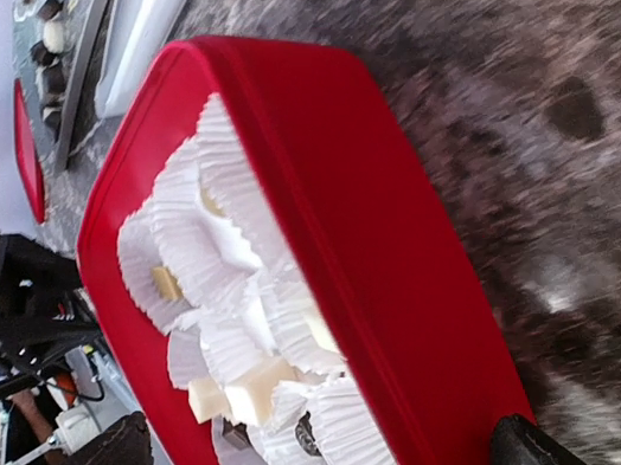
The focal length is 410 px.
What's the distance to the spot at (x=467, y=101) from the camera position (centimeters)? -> About 10 cm.
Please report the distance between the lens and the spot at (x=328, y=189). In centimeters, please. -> About 9 cm.
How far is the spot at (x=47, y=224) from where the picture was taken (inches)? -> About 21 in.
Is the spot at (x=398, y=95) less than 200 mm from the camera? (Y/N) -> Y.
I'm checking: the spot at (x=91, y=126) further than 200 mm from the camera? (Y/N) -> Y.
